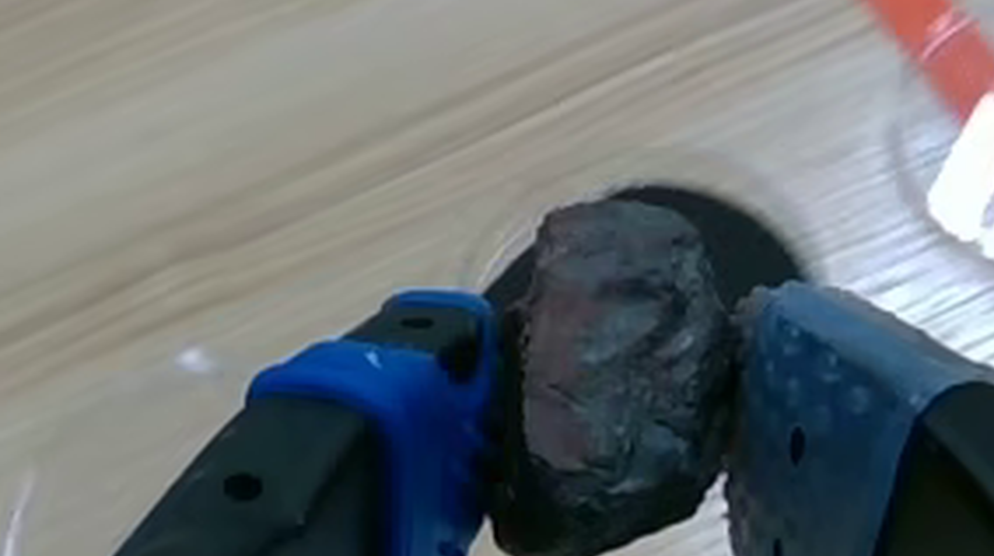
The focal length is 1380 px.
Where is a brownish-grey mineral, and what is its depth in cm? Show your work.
Location: (614, 438)
Endpoints: (599, 554), (640, 204)
Size in the image = √((640 - 599)² + (554 - 204)²) = 352 px
Physical size ≈ 3.3 cm
Depth = focal length × physical size / size in the image = 1380 × 3.3 / 352 = 12.9 cm
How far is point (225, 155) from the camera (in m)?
0.390
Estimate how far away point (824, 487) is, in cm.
11.5
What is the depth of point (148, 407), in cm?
35.0
